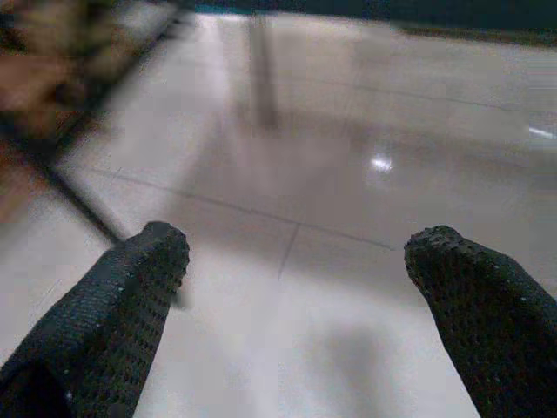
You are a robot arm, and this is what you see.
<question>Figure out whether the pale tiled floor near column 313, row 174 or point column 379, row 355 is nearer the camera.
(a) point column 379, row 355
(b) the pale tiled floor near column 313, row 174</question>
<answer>(a)</answer>
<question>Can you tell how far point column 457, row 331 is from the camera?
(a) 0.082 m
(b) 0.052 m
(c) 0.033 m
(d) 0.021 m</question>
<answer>(a)</answer>
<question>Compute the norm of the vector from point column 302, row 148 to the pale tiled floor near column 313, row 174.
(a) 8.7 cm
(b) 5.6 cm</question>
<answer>(a)</answer>
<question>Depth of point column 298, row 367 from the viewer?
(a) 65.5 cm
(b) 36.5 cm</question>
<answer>(a)</answer>
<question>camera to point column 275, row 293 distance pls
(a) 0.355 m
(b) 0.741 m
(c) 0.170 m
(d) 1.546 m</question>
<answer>(b)</answer>
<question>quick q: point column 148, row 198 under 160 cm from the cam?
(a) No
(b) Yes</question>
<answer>(b)</answer>
